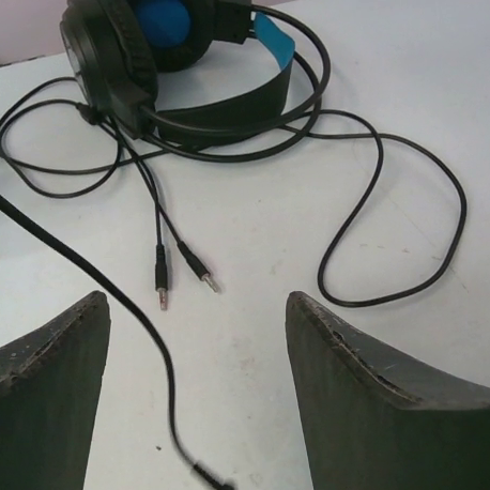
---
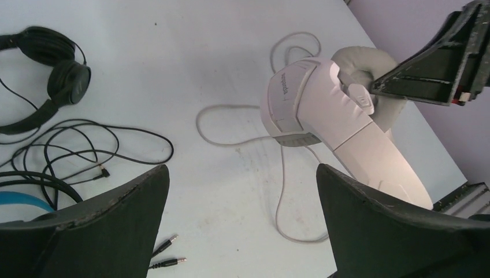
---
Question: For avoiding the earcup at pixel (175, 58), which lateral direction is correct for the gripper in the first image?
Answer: right

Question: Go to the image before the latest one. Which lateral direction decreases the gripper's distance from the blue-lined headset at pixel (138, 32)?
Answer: left

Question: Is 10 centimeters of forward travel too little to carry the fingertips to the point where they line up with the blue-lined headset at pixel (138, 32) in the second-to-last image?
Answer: yep

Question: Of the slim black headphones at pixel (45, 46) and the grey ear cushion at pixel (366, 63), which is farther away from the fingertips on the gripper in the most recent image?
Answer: slim black headphones

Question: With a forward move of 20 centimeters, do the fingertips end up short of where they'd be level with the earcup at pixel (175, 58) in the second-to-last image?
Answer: yep

